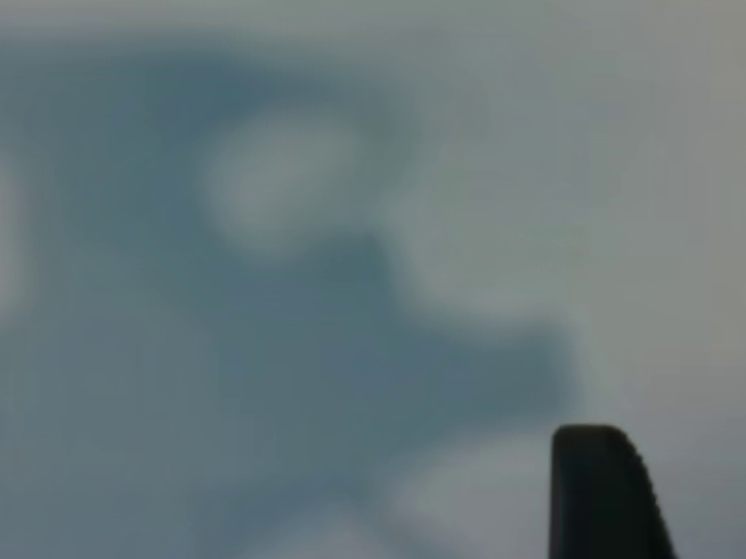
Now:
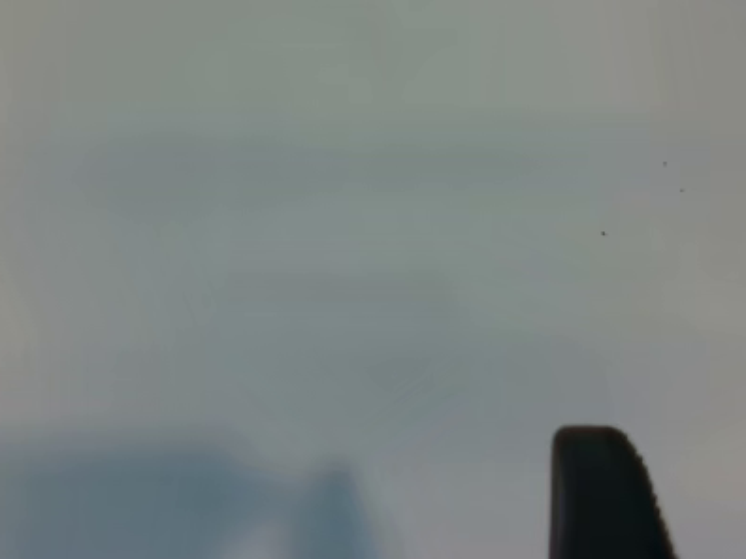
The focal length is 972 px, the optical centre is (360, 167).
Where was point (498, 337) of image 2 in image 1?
[525, 186]
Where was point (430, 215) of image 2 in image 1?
[451, 37]
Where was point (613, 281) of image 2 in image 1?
[660, 119]
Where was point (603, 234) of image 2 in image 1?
[653, 62]
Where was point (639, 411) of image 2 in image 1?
[678, 270]
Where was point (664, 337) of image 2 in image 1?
[713, 187]
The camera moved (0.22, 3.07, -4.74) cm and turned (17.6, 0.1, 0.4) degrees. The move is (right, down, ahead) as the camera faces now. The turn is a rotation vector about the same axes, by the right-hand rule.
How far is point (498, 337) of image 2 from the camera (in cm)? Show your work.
Same point in image 1: (525, 186)
Lens distortion: small
Corrected for the turn = (525, 186) rotated by (-17.6, -0.1, -0.4) degrees = (534, 495)
Disparity in y = 495 − 337 = 158 px
Pixels from centre = 495 − 167 = 328 px
Depth = (focal length × move down − pixels from centre × move ahead) ÷ disparity = (972 × 3.07 − 328 × (-4.74)) ÷ 158 = (2984.04 − (-1554.72)) ÷ 158 = 4538.76 ÷ 158 = 28.7 cm
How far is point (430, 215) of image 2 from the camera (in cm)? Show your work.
Same point in image 1: (451, 37)
Lens distortion: small
Corrected for the turn = (451, 37) rotated by (-17.6, -0.1, -0.4) degrees = (450, 337)
Disparity in y = 337 − 215 = 122 px
Pixels from centre = 337 − 167 = 170 px
Depth = (focal length × move down − pixels from centre × move ahead) ÷ disparity = (972 × 3.07 − 170 × (-4.74)) ÷ 122 = (2984.04 − (-805.8)) ÷ 122 = 3789.84 ÷ 122 = 31.1 cm
